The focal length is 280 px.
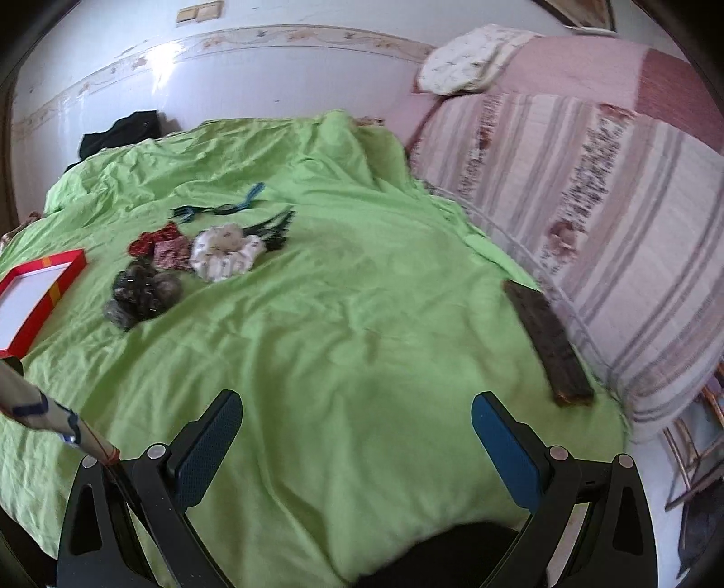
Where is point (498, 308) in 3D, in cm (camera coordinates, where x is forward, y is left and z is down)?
(27.8, -15.5, -0.4)

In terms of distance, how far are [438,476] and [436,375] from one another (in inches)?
3.05

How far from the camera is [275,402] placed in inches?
7.16

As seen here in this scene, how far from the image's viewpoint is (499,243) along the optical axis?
393 mm

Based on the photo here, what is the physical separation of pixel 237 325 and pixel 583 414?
341mm

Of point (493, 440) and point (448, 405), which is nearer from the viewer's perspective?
point (493, 440)

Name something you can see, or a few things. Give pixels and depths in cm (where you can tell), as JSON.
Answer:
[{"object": "striped sofa", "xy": [611, 204]}, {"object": "dark flat bar", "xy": [548, 339], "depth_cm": 23.5}, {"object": "grey-black scrunchie", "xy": [143, 292], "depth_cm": 21.2}, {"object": "white scrunchie", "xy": [224, 258], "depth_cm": 29.7}]

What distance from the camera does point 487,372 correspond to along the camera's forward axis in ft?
0.648

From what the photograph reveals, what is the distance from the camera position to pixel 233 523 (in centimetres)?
11.6

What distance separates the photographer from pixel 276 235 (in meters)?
0.360

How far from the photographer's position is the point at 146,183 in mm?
485

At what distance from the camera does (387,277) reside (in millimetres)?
330

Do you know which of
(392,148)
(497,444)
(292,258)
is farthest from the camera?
(392,148)

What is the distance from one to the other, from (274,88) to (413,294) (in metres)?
0.886

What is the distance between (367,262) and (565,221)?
267 millimetres

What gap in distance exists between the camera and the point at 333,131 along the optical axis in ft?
1.810

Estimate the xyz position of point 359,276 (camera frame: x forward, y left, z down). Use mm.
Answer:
(326, -3, -42)
